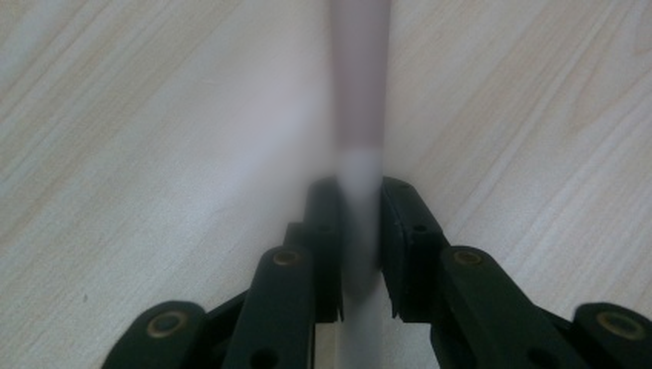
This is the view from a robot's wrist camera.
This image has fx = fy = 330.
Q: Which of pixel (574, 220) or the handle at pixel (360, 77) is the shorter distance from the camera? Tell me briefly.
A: That would be the handle at pixel (360, 77).
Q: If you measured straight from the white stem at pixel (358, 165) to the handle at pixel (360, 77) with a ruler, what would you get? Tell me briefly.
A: Just about 0.022 meters.
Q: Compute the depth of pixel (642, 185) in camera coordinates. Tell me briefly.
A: That's 0.118 meters.
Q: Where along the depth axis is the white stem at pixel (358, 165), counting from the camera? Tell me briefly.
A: That's 0.089 meters.
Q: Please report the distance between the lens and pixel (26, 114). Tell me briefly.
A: About 0.101 meters.
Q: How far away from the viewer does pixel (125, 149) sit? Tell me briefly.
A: Its depth is about 0.103 meters.
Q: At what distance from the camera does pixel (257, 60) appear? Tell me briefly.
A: Maybe 0.108 meters.
